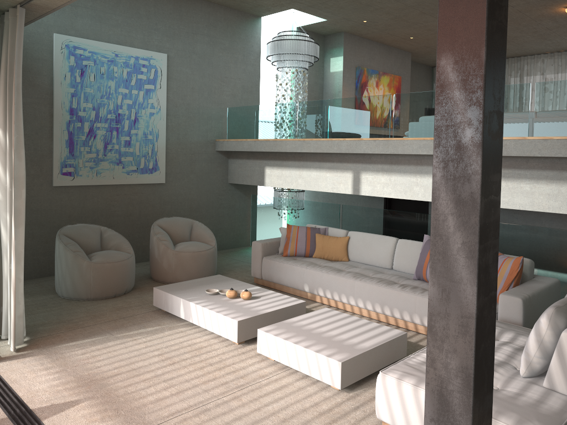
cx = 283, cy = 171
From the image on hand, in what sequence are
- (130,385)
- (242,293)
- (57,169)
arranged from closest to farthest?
1. (130,385)
2. (242,293)
3. (57,169)

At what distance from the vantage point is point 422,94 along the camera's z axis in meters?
5.96

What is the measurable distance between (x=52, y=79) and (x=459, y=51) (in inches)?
257

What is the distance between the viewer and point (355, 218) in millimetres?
7418

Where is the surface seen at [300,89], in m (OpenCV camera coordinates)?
(0.32, -1.54, 9.19)

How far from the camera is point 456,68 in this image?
1.18 meters

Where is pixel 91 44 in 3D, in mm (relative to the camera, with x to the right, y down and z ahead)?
(-2710, -1788, 6891)

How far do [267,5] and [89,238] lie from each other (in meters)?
4.90

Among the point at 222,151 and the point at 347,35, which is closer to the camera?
the point at 222,151

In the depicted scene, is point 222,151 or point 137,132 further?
point 222,151

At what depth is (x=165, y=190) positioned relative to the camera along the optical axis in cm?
787

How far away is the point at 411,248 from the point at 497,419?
3.20 meters

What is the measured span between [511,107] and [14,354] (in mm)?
5306

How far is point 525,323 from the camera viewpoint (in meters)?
4.12

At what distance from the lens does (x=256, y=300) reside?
497 cm

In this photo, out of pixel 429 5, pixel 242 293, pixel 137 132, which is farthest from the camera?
pixel 429 5

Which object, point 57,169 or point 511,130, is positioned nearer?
point 511,130

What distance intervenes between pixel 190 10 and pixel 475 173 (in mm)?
7672

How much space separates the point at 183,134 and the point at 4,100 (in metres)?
3.87

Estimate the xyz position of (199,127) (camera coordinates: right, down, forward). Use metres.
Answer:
(-1.43, -0.74, 8.28)

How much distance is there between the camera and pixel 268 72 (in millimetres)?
9535

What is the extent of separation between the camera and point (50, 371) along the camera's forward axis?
382cm

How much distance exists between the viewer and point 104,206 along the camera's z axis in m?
7.16
